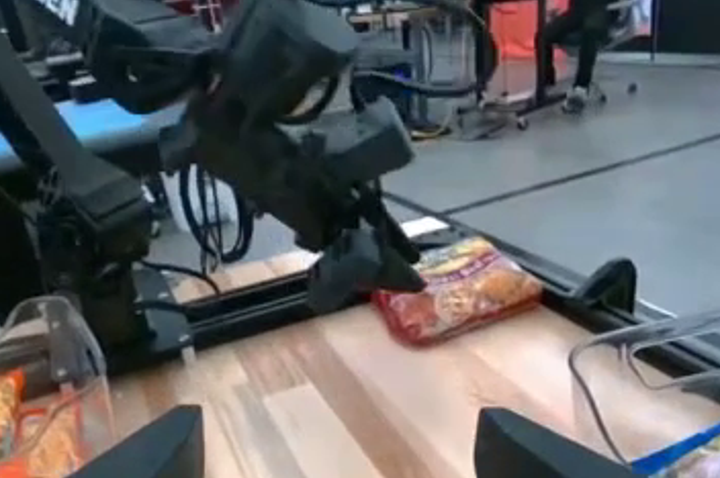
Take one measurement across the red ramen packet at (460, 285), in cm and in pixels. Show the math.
Actual size ≈ 12.7 cm
Endpoints: (383, 315), (517, 265)
Apparent size = √((517 − 383)² + (315 − 265)²) = 143 px
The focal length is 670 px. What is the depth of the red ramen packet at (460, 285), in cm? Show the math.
Distance from the camera = focal length × actual size / apparent size = 670 × 12.7 / 143 = 59.5 cm
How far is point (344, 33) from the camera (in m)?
0.397
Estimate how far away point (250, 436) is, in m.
0.499
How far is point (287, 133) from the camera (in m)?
0.437
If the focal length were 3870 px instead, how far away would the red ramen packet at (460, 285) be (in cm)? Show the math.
Distance from the camera = focal length × actual size / apparent size = 3870 × 12.7 / 143 = 343.7 cm
